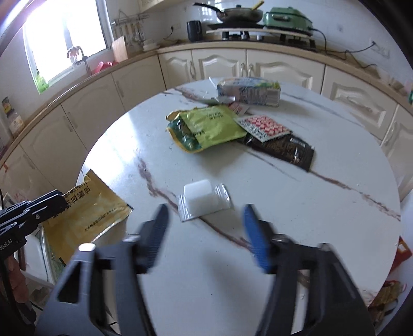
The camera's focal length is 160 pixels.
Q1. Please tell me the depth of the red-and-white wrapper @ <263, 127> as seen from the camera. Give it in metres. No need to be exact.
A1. Approximately 0.20 m.

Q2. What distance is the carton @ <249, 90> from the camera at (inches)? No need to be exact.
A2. Approximately 10 in.

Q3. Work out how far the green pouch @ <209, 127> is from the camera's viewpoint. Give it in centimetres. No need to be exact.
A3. Approximately 20 cm.

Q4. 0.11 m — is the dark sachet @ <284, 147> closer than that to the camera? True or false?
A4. False.

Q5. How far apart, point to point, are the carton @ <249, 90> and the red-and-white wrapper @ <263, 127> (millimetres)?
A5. Approximately 101 mm.

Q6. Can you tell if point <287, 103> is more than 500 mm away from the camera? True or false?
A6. False.

